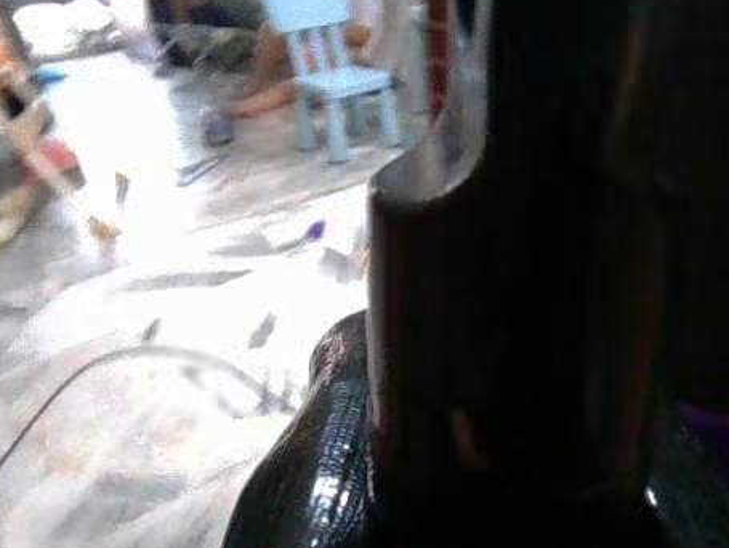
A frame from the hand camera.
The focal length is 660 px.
<question>Could you check if the surface at [4, 534] is closer to the camera than 0.6 m?
A: No B: Yes</question>
<answer>A</answer>
<question>Could you check if the surface at [87, 523] is closer to the camera than 0.5 m?
A: No B: Yes</question>
<answer>A</answer>
<question>Could you check if the surface at [366, 540] is closer to the camera than 0.1 m?
A: Yes B: No</question>
<answer>A</answer>
<question>Could you check if the surface at [32, 471] is closer to the camera than 0.65 m?
A: Yes B: No</question>
<answer>B</answer>
